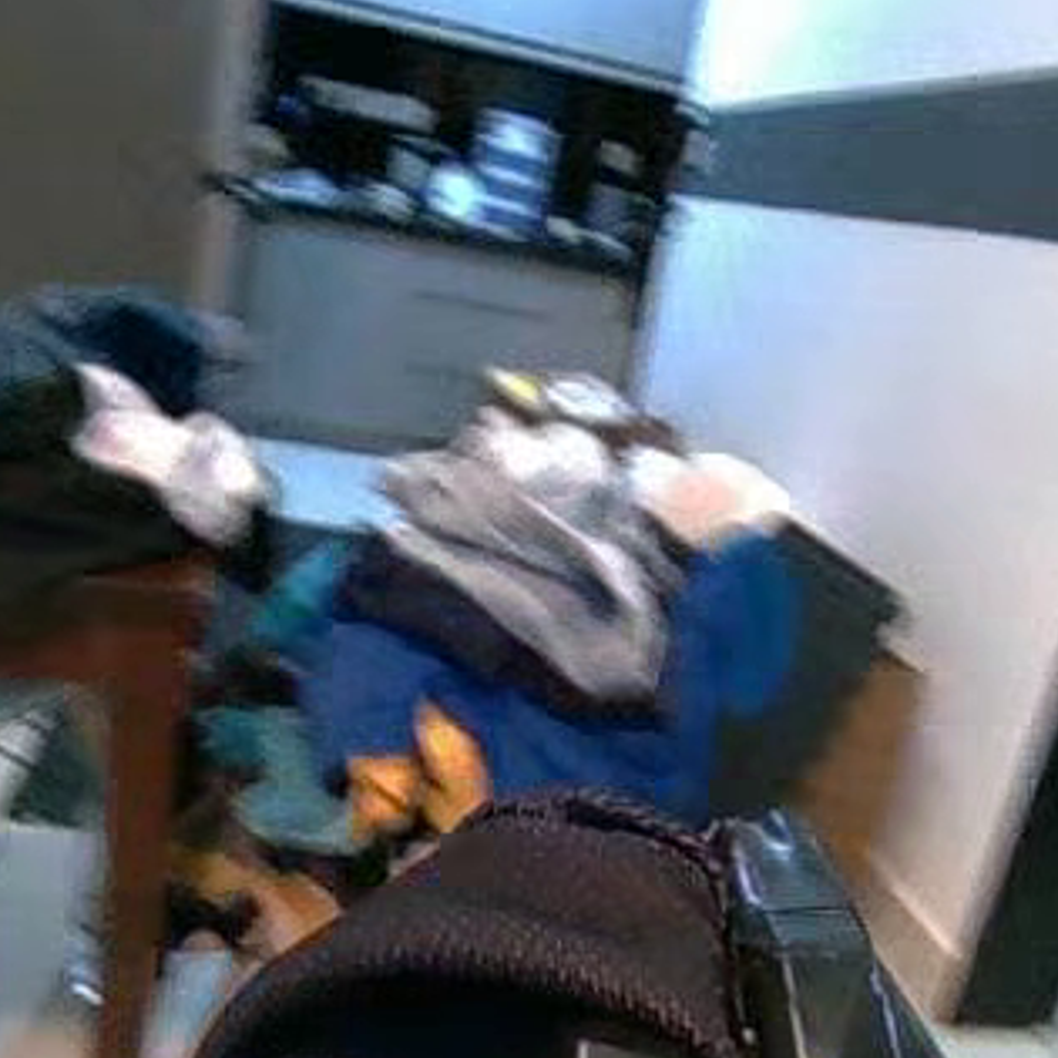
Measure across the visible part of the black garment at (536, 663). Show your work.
Actual size ≈ 22.4 cm
Opposite edges: (347, 569), (651, 721)
Size in pixels = √((651 − 347)² + (721 − 569)²) = 340 px
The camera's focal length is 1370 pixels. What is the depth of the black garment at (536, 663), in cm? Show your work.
Distance from the camera = focal length × actual size / size in pixels = 1370 × 22.4 / 340 = 90.3 cm
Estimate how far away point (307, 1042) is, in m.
0.095
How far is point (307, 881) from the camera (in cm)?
90.3
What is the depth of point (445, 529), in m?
0.865
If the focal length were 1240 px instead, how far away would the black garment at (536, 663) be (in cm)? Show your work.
Distance from the camera = focal length × actual size / size in pixels = 1240 × 22.4 / 340 = 81.7 cm
